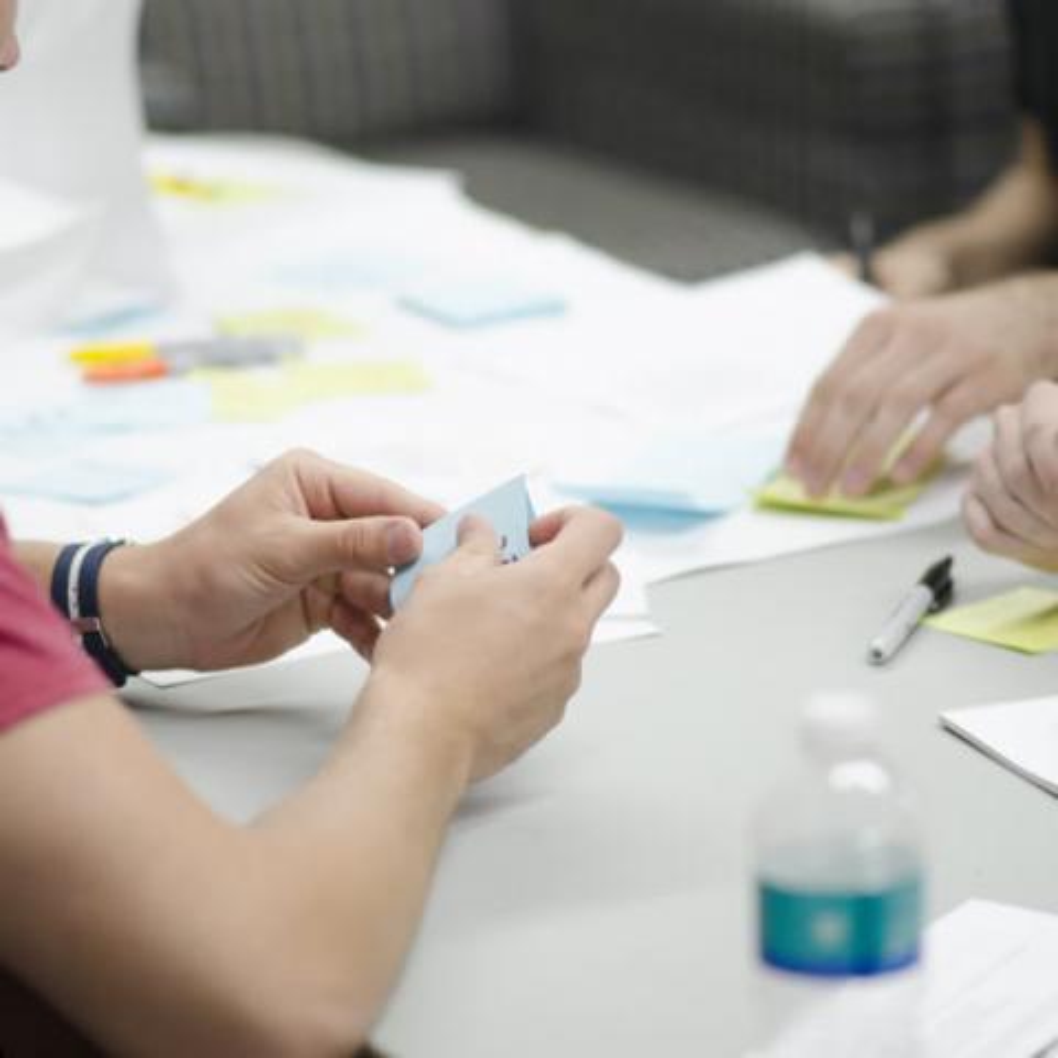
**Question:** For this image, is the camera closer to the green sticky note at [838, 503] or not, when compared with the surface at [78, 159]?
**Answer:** Yes

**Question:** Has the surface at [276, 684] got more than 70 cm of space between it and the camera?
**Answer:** Yes

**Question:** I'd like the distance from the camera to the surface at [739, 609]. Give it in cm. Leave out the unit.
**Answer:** 162.2

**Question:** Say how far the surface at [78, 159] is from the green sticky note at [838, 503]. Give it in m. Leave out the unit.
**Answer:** 0.629

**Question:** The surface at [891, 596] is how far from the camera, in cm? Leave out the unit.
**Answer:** 163.3

